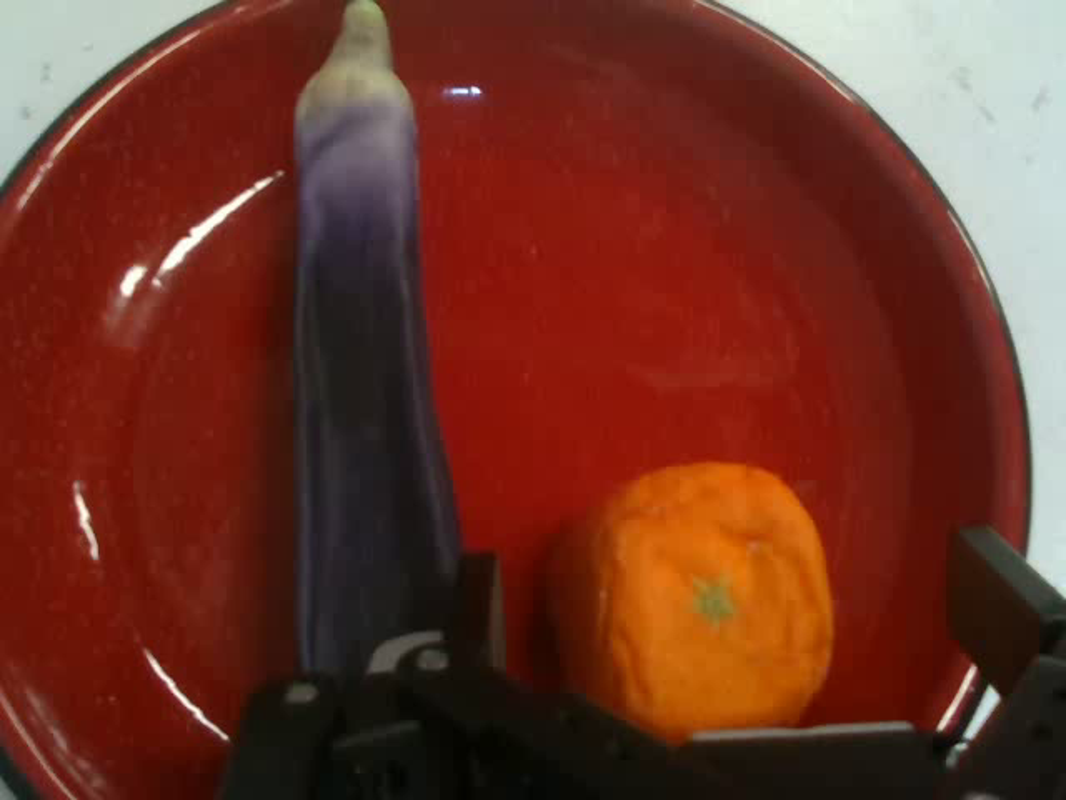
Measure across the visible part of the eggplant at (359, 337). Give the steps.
True size ≈ 2.9 cm
Edge pixels: (295, 338), (425, 336)
Apparent size = √((425 - 295)² + (338 - 336)²) = 130 px
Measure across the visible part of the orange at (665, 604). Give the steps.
True size ≈ 5.8 cm
Edge pixels: (553, 621), (826, 582)
Apparent size = √((826 - 553)² + (621 - 582)²) = 276 px
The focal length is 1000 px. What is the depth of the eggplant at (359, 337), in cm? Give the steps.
Distance = focal length · true size / apparent size = 1000 · 2.9 / 130 = 22.3 cm
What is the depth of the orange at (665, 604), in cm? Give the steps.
Distance = focal length · true size / apparent size = 1000 · 5.8 / 276 = 21.0 cm
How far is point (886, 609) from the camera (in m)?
0.242
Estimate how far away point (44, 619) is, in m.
0.213
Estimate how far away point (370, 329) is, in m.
0.226
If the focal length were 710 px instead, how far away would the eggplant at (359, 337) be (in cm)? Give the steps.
Distance = focal length · true size / apparent size = 710 · 2.9 / 130 = 15.8 cm
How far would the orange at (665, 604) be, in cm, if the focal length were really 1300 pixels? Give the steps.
Distance = focal length · true size / apparent size = 1300 · 5.8 / 276 = 27.3 cm
